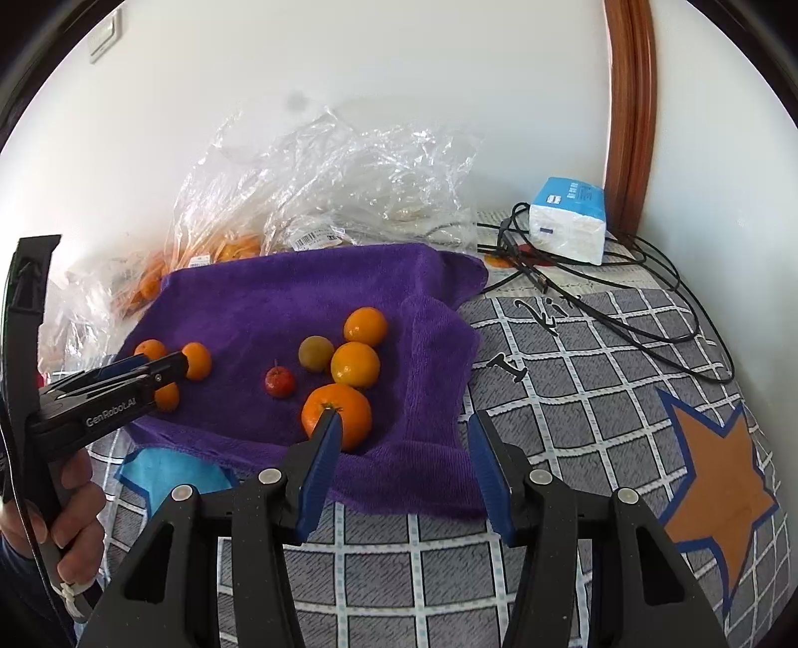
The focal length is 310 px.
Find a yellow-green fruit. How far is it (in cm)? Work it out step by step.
Pixel: (317, 349)
Edge pixels: (309, 370), (321, 336)
Size in the image = √((321 - 309)² + (370 - 336)²) = 36 px
Real size ≈ 2.7 cm
Distance = focal length × real size / size in the image = 310 × 2.7 / 36 = 23.2 cm
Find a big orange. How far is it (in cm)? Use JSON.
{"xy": [344, 399], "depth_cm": 16.9}
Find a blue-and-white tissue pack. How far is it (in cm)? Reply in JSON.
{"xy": [566, 215], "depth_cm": 27.3}
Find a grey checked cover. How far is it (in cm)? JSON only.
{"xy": [403, 581], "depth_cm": 12.5}
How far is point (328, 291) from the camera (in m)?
0.290
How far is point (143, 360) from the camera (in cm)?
19.0
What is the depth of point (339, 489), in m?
0.146
